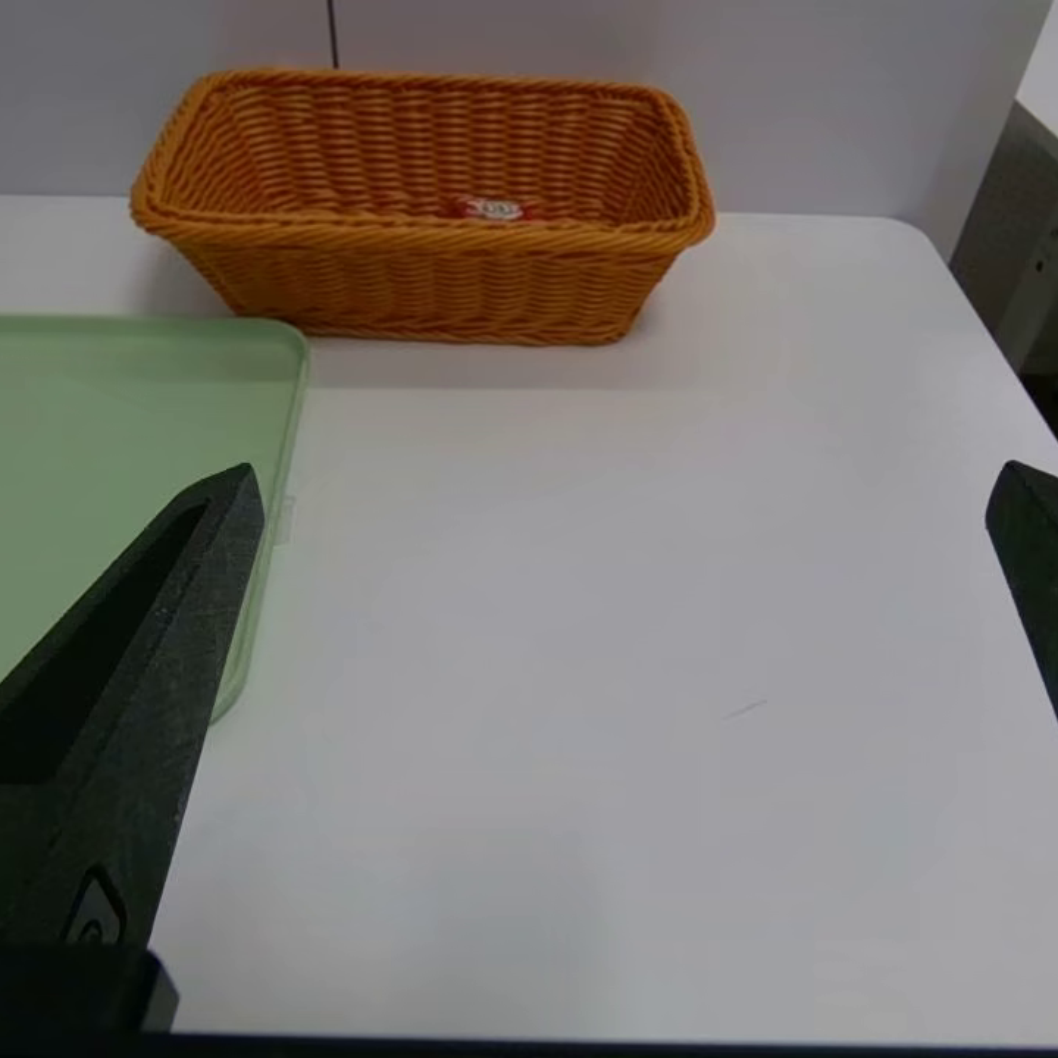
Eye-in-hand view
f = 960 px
At its longest, the orange basket measures roughly 287 mm.
